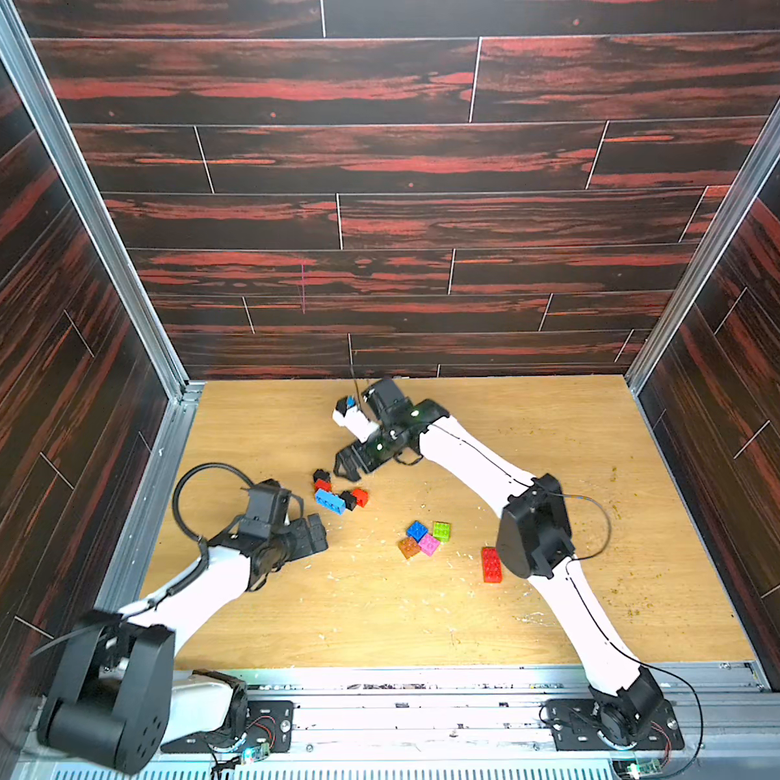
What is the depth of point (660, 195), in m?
0.876
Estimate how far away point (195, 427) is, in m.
1.163
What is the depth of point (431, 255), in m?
0.961
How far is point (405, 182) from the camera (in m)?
0.849
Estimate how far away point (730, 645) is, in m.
0.837
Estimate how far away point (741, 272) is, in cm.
89.0
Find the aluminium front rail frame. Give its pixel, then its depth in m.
(490, 723), 0.764 m
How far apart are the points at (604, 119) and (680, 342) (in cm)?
51.8
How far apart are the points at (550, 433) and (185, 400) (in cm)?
92.0
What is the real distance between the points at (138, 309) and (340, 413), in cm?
52.6
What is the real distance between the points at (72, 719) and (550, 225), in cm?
101.5
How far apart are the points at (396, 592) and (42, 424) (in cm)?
67.4
